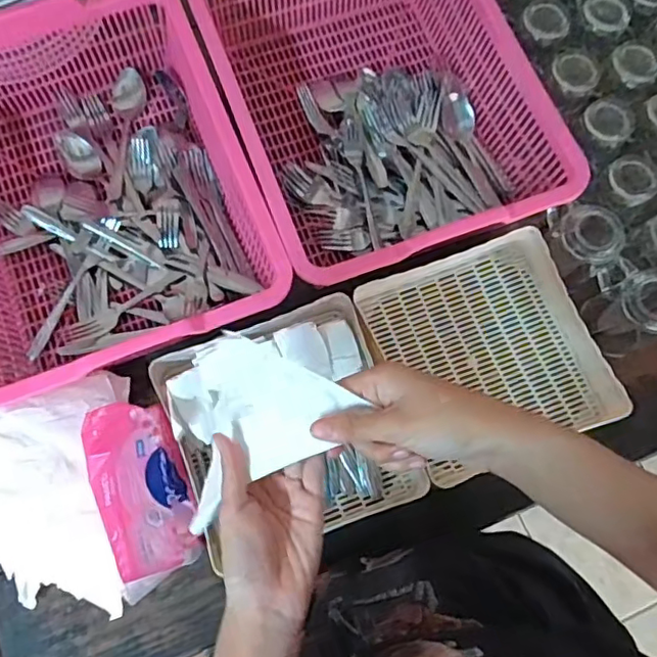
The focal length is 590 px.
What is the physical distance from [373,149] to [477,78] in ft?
0.488

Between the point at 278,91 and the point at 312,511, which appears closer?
the point at 312,511

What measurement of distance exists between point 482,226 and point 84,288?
41.9 cm

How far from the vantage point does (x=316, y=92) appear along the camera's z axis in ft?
2.353

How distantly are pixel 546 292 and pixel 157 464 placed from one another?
1.434ft

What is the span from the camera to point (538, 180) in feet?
2.131

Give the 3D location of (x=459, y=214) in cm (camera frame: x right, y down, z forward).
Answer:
(14.3, -12.6, 66.1)

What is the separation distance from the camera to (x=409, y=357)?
64.2 centimetres

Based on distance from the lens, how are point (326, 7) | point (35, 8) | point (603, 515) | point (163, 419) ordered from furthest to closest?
point (326, 7) → point (35, 8) → point (163, 419) → point (603, 515)

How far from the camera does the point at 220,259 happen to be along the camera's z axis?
2.099 ft

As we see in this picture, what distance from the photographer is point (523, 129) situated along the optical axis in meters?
0.647

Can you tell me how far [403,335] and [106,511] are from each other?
1.124 ft

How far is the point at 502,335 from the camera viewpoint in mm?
651

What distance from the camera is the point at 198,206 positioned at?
648 millimetres

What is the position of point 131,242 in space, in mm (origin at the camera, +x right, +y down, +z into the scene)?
(-217, -94, 639)

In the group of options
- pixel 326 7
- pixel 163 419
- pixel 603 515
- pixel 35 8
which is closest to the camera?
pixel 603 515

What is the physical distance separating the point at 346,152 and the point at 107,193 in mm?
271

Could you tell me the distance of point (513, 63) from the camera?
632 mm

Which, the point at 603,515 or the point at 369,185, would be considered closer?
the point at 603,515

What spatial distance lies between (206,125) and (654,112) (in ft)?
1.537

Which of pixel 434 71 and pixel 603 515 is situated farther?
pixel 434 71

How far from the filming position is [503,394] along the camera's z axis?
637 mm

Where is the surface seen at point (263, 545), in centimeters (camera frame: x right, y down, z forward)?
(-4.0, 13.1, 35.3)
